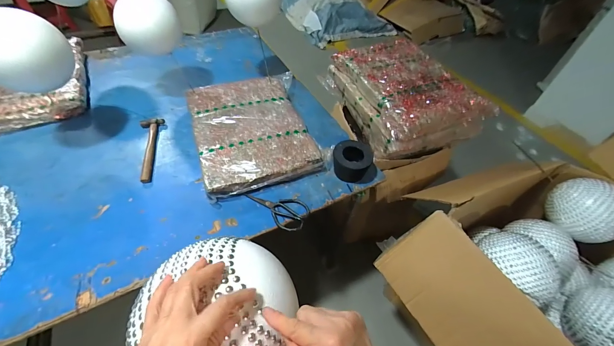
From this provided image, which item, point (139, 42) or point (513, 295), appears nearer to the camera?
point (513, 295)

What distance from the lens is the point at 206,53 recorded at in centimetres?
135.6

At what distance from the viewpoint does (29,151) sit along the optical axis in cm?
86.4

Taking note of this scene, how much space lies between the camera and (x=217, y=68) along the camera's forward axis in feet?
4.093

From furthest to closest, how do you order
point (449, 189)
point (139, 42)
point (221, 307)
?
point (449, 189) > point (139, 42) > point (221, 307)

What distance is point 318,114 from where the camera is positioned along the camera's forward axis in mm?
1093

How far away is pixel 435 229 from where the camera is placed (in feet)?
2.571

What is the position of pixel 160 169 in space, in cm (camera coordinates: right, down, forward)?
(-44.6, -1.1, 83.1)

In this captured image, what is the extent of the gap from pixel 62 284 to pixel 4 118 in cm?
68.0

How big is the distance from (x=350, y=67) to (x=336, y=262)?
0.929 metres

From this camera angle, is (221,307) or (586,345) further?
(586,345)

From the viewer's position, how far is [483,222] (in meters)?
1.281

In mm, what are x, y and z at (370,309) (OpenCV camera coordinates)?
(309, 660, 1327)

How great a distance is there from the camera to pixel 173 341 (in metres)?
0.223

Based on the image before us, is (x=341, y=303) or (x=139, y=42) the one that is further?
(x=341, y=303)

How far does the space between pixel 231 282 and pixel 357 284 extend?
3.973ft

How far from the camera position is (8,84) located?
2.266 feet

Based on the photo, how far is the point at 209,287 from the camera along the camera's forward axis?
0.279m

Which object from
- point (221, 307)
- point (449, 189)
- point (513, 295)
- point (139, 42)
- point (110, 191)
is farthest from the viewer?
point (449, 189)

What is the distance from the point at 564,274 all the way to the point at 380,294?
69.4 centimetres

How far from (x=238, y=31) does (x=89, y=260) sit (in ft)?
4.428

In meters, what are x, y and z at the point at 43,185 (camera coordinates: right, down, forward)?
(-0.742, 0.035, 0.770)

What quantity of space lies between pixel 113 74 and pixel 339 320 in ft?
4.555
